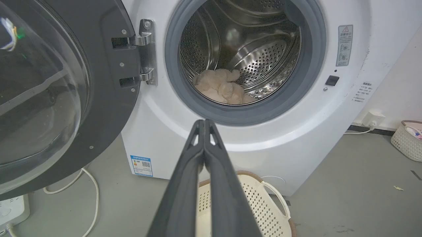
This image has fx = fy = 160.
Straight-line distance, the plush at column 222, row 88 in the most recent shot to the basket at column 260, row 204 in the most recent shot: 402 mm.
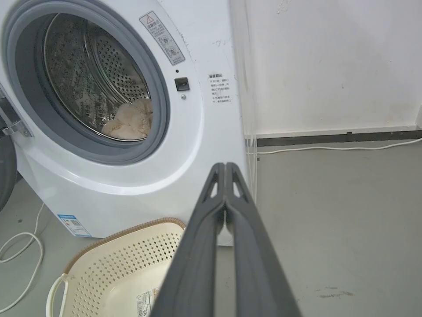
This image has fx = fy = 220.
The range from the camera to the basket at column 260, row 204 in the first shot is 515 mm.
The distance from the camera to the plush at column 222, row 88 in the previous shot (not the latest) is 557 mm.
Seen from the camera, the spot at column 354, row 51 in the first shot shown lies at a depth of 313 mm.
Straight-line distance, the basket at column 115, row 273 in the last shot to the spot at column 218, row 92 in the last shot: 559 mm.
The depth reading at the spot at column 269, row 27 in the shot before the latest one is 638 mm.
